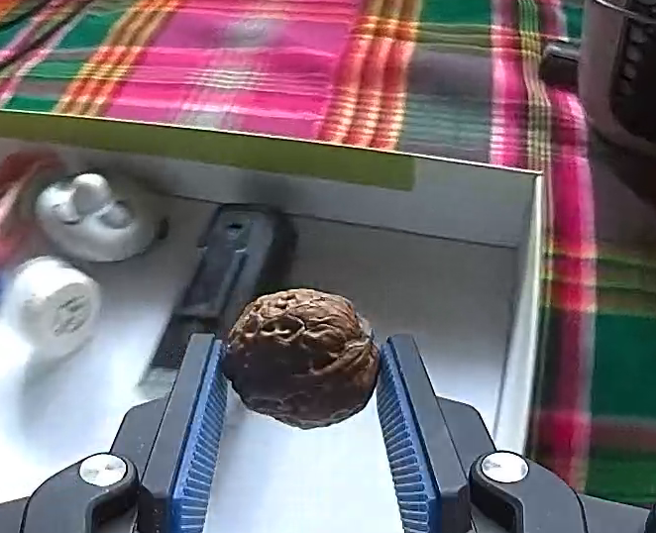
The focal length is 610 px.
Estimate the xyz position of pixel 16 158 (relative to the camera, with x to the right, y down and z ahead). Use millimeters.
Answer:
(-121, -40, 213)

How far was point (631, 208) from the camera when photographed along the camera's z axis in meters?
0.200

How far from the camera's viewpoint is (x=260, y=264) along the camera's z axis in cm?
17.3

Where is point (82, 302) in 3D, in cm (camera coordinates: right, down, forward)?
(-7.4, 1.2, 17.5)

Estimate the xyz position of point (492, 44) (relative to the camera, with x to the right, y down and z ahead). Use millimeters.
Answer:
(78, -102, 264)

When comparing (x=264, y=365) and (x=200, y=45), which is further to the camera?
(x=200, y=45)

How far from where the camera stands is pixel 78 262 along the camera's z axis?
0.201m

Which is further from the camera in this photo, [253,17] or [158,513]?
[253,17]

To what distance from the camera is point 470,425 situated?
0.310 feet

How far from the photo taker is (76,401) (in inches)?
6.74

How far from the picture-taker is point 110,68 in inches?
10.70

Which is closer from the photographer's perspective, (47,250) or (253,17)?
(47,250)

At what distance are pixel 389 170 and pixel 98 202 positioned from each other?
0.308 feet

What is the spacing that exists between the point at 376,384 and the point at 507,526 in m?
0.043

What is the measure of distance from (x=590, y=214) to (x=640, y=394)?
6.9cm

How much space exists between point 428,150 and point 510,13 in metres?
0.114

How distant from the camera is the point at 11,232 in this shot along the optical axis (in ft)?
0.663

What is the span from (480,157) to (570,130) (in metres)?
0.040

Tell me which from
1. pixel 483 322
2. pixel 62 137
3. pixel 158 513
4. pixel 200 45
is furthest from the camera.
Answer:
pixel 200 45

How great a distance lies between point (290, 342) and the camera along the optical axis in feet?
0.355

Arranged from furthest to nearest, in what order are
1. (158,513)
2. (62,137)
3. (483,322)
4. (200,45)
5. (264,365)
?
(200,45), (62,137), (483,322), (264,365), (158,513)

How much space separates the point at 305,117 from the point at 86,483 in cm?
18.9

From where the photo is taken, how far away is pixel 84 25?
12.01 inches
